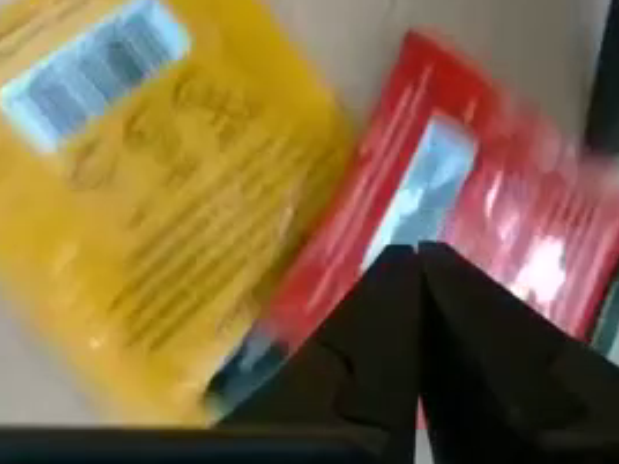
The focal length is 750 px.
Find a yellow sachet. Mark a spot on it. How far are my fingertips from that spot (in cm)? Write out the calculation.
Where the fingertips would meet: at (420, 281), depth ≈ 11.0 cm
Yellow sachet: at (116, 135), depth ≈ 11.9 cm
Forward = object depth − fingertip depth = 11.9 − 11.0 = 0.9 cm
Right of the fingertips ≈ -4.7 cm
Down from the fingertips ≈ -2.2 cm
Total distance = √(forward² + right² + down²) = √(0.9² + (-4.7)² + (-2.2)²) = 5.3 cm
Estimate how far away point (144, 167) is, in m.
0.120
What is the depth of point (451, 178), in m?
0.143
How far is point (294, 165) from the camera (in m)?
0.132
